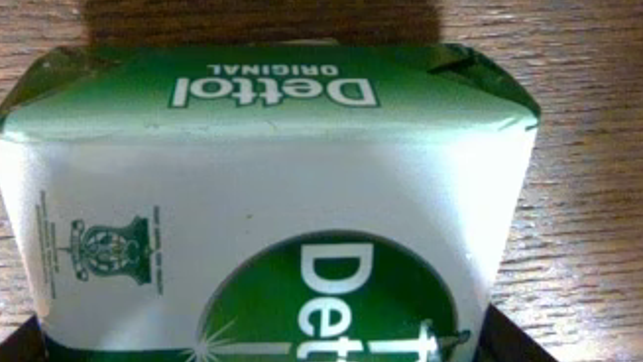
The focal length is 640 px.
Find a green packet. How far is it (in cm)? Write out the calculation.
Location: (262, 191)
Opposite edges: (16, 241), (504, 241)
Size in pixels = 504 - 16 = 488 px
Actual size ≈ 5.1 cm
Depth = focal length × actual size / size in pixels = 640 × 5.1 / 488 = 6.7 cm
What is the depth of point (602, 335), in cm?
10.8
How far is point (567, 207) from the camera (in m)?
0.097
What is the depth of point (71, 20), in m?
0.083
